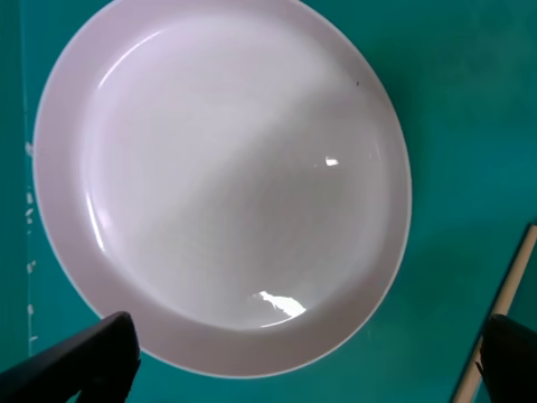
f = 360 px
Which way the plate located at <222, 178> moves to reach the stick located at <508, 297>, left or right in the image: right.
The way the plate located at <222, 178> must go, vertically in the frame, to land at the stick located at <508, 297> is down.
